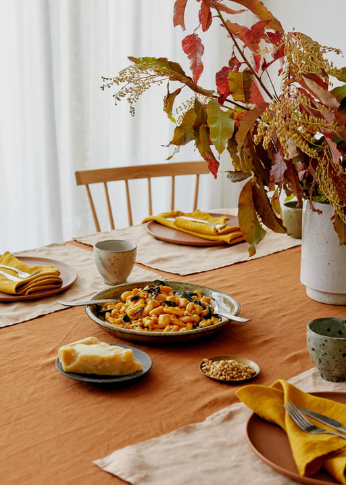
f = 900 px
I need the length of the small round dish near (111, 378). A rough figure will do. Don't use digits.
fifteen centimetres
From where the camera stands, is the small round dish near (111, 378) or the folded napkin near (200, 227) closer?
the small round dish
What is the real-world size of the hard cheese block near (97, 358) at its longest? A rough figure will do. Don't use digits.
fourteen centimetres
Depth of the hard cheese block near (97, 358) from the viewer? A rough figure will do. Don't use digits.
one hundred forty-seven centimetres
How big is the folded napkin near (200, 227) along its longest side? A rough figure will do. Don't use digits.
twenty-five centimetres
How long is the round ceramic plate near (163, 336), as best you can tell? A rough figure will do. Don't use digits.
twenty-eight centimetres
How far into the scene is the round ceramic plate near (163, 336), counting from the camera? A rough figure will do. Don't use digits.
one hundred fifty-eight centimetres
